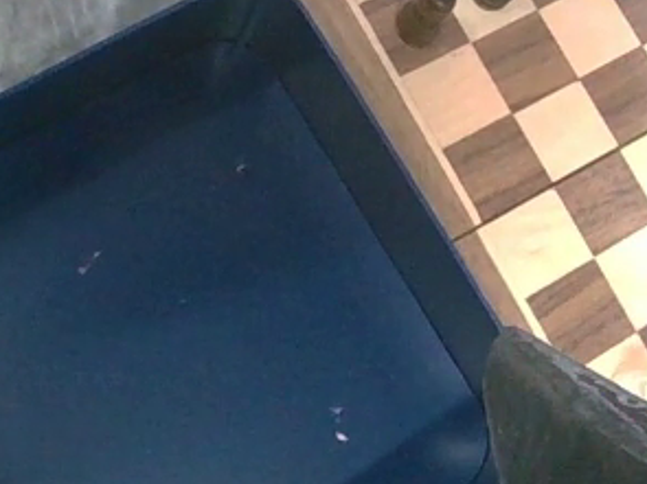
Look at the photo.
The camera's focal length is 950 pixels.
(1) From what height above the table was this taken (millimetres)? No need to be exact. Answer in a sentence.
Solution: The camera is 329 millimeters above the table.
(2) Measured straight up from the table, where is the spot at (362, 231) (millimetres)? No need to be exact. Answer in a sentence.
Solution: The spot at (362, 231) is 0 millimeters above the table.
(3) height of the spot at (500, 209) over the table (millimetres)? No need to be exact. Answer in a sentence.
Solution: Relative to the table, the height of the spot at (500, 209) is 26 millimeters.
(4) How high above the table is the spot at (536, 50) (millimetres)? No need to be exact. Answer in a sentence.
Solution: Relative to the table, the height of the spot at (536, 50) is 25 millimeters.
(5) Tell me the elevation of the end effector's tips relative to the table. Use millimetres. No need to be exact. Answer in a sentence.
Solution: The tool tip's height over the table is 181 millimeters.
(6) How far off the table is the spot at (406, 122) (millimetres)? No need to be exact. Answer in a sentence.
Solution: The spot at (406, 122) is 25 millimeters above the table.
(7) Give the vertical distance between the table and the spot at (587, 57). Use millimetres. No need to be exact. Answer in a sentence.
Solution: Relative to the table, the height of the spot at (587, 57) is 25 millimeters.
